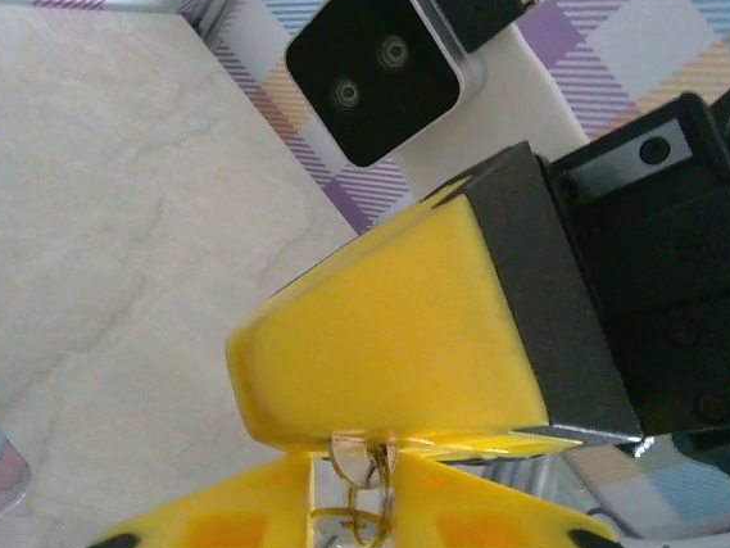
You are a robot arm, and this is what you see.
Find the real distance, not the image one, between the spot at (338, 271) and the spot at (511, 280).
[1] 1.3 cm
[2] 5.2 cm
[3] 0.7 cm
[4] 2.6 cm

[4] 2.6 cm

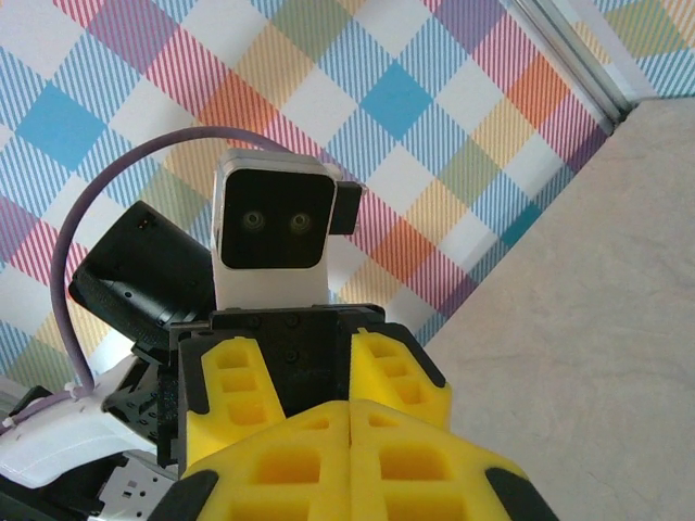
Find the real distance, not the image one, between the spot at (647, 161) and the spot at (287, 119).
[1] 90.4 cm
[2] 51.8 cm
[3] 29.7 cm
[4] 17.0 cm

[2] 51.8 cm

